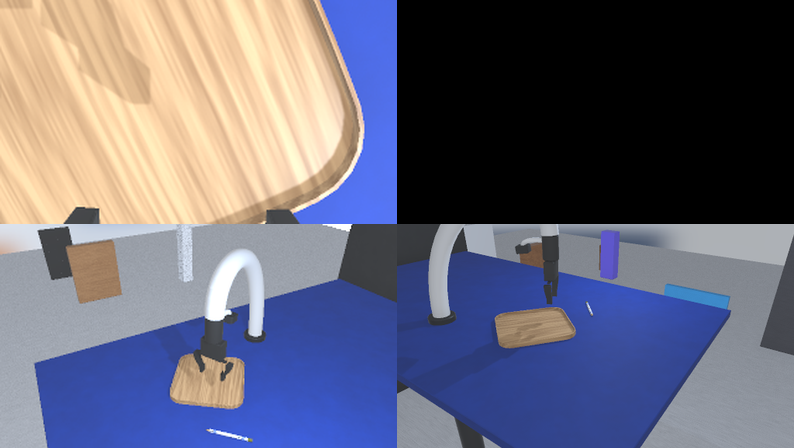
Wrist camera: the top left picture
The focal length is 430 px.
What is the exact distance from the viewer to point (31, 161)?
24.4 centimetres

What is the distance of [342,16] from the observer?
0.230 meters

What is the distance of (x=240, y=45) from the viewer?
23.0 centimetres

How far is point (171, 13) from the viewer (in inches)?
8.89

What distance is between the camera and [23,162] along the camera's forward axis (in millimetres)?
244

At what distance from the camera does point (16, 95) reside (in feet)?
0.771
